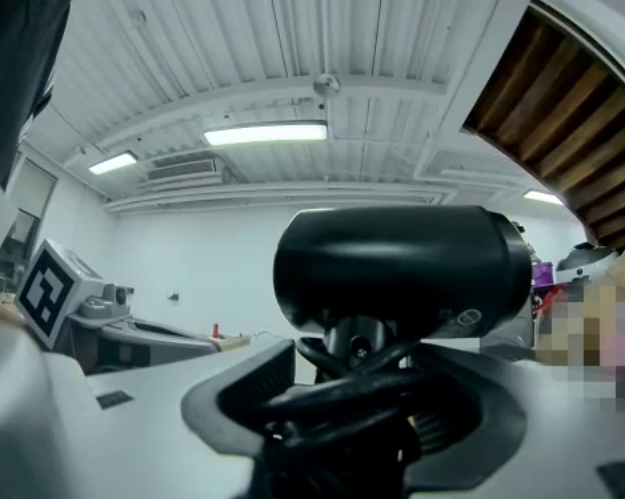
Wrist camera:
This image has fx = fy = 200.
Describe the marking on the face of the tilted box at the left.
It has a blocky black-and-white square pattern that looks like a fiducial marker.
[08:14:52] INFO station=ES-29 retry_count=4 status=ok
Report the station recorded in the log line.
The station recorded is ES-29.
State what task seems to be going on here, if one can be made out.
No clear task can be made out, as the view is mostly of a mounted black device and the room behind it.
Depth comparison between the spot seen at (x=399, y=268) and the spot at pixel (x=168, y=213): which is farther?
The spot at pixel (x=168, y=213)
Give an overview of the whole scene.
A wide-angle view looks up into a white room with a ribbed ceiling, exposed pipes and bright rectangular lights. A black cylindrical device with coiled black cable beneath it fills the centre, sitting over a pale surface. Grey equipment stands at the left, and dark brown wooden slats show at the upper right.
